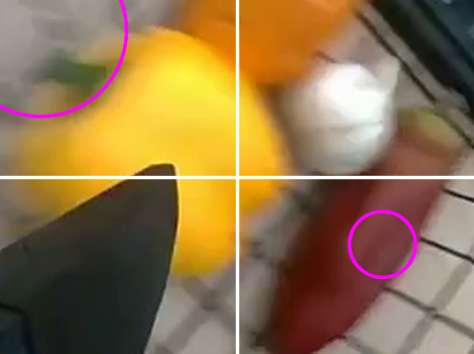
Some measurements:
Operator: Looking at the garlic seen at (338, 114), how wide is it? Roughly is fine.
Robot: 0.04m
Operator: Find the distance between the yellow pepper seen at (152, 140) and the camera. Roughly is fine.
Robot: 0.18m
